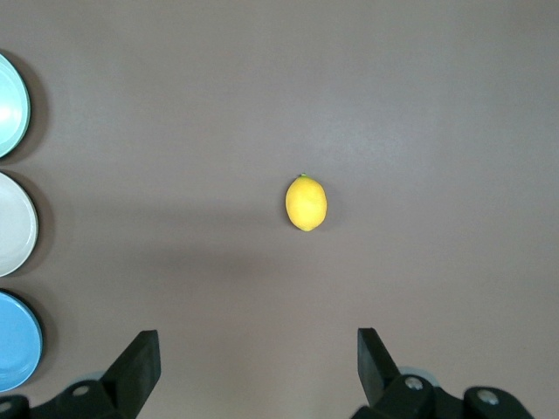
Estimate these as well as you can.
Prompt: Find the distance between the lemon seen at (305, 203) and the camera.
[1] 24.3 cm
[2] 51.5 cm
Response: 2

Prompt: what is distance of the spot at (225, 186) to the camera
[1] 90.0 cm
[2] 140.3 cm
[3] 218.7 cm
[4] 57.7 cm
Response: 4

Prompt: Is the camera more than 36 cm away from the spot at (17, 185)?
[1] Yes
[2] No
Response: 1

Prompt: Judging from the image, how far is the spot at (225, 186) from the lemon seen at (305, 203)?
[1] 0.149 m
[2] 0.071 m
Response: 1

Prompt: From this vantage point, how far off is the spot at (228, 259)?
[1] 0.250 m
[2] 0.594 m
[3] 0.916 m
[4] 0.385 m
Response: 2

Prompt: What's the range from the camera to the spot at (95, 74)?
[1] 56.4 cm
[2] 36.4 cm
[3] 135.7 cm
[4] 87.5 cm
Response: 1

